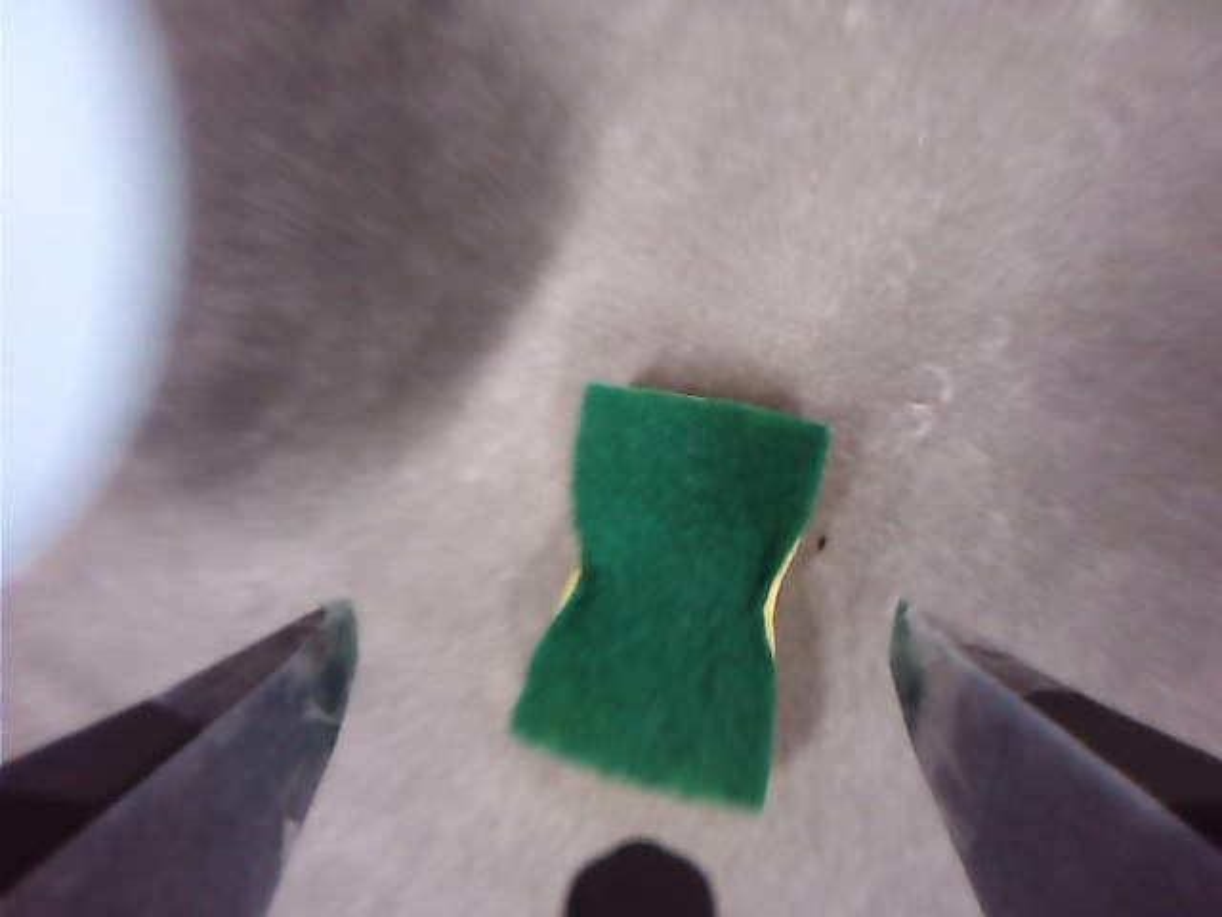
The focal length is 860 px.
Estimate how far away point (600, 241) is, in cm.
27.8
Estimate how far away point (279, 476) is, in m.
0.28
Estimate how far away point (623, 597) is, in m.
0.23
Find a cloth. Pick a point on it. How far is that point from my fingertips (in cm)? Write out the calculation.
Where the fingertips would meet: pixel (625, 622), depth ≈ 13.4 cm
Cloth: pixel (678, 595), depth ≈ 22.6 cm
Forward = object depth - fingertip depth = 22.6 - 13.4 = 9.2 cm
Right of the fingertips ≈ 1.4 cm
Down from the fingertips ≈ 1.1 cm
Straight-line distance = √(forward² + right² + down²) = √(9.2² + 1.4² + 1.1²) = 9.4 cm
